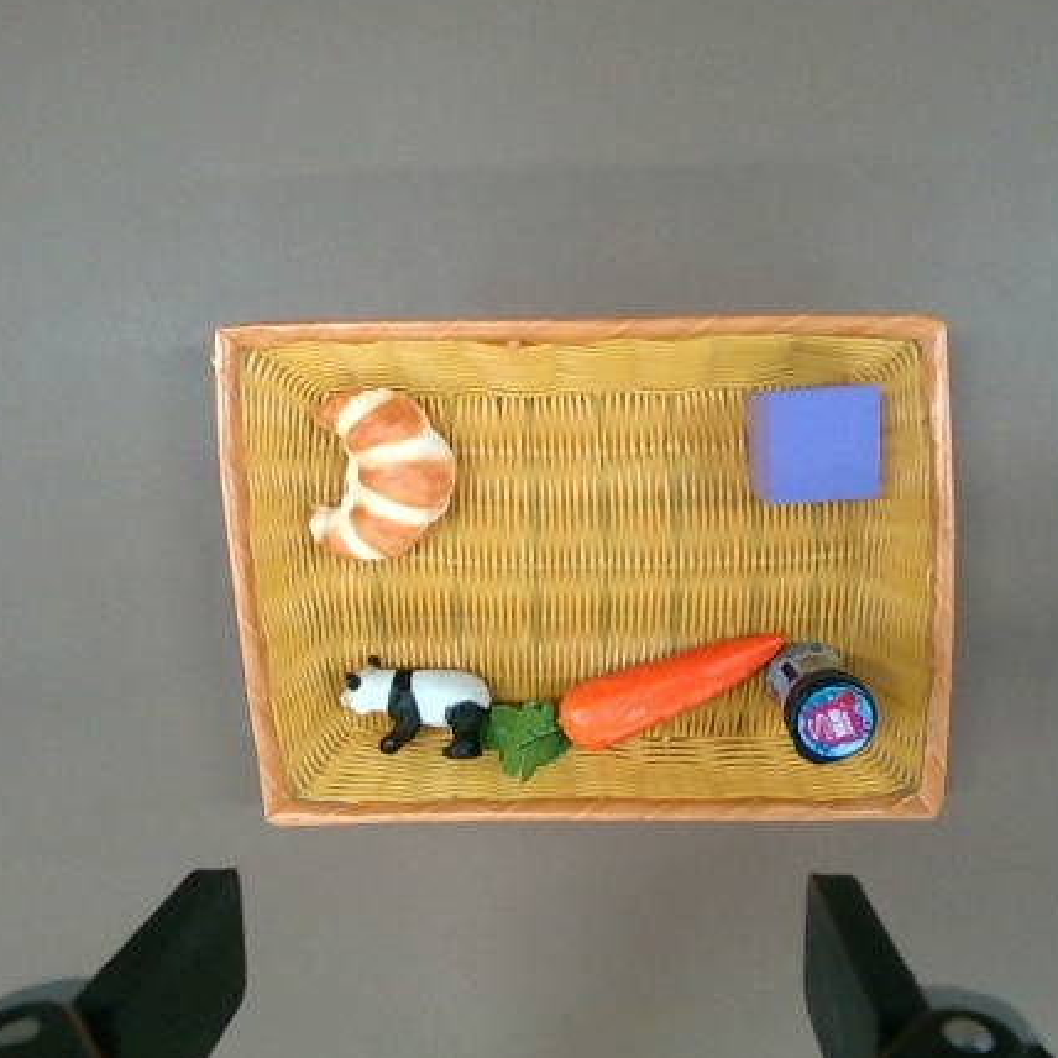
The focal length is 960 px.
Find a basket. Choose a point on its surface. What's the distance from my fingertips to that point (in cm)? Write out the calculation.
Where the fingertips would meet: at (523, 931), depth ≈ 16.4 cm
Basket: at (606, 540), depth ≈ 58.7 cm
Ahead = object depth - fingertip depth = 58.7 - 16.4 = 42.3 cm
Right of the fingertips ≈ 2.4 cm
Down from the fingertips ≈ -8.0 cm
Total distance = √(ahead² + right² + down²) = √(42.3² + 2.4² + (-8.0)²) = 43.1 cm
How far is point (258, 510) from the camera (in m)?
0.541
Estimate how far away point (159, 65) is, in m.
0.549
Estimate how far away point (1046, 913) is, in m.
0.630
